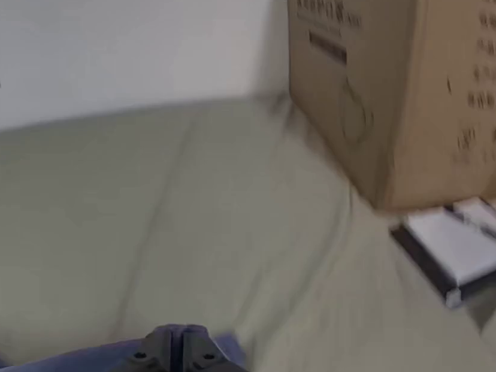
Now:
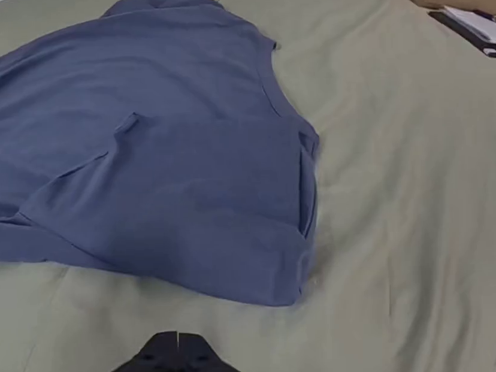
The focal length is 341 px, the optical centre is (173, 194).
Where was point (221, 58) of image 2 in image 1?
hidden
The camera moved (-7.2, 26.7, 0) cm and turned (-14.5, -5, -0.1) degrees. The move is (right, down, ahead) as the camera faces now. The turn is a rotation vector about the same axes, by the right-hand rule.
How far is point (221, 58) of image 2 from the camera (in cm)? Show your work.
In image 1: hidden, so can't triangulate
Estimated depth: about 39.5 cm
